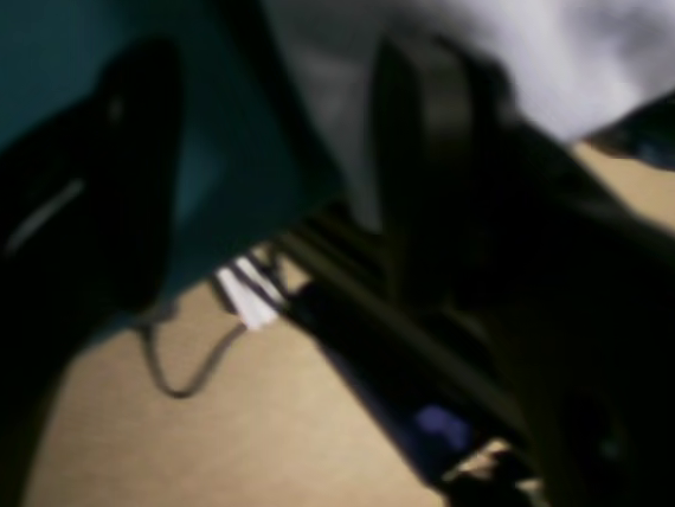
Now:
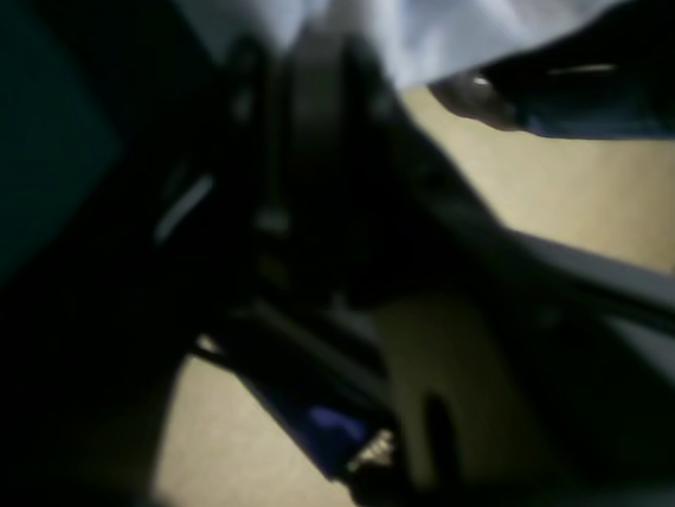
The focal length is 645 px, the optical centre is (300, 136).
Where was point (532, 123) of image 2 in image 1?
[644, 152]
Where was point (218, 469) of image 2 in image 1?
[277, 453]
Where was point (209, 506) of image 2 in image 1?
[263, 486]
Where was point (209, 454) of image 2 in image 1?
[269, 436]
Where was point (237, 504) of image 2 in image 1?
[290, 489]
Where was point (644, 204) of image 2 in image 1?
out of view
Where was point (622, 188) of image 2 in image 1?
out of view
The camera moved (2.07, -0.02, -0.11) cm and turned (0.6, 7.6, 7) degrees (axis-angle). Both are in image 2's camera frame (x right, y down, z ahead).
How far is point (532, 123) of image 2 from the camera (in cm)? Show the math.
Same point in image 1: (644, 152)
Lens distortion: small
With the camera's turn undone = (644, 152) rotated by (-0.6, -7.6, -7) degrees = (541, 123)
Parallax in x = 541 - 532 = 9 px, too small to triangulate
Depth: about 115.8 cm
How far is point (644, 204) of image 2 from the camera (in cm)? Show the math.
Same point in image 1: out of view, so can't triangulate
Depth: about 163.0 cm
